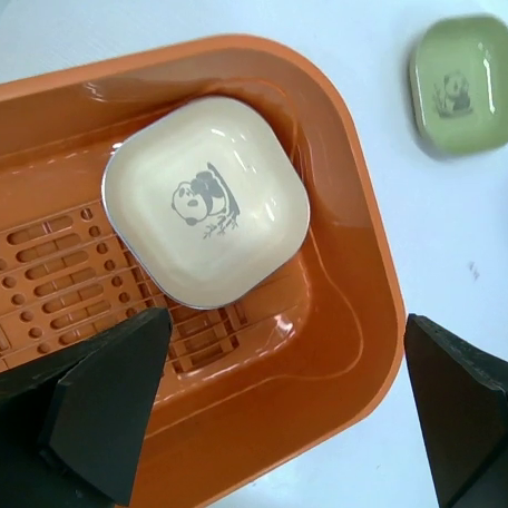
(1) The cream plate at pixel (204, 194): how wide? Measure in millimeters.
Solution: approx. 140 mm
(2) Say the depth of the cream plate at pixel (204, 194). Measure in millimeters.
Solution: approx. 349 mm
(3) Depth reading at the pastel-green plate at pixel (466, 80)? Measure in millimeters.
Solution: approx. 508 mm
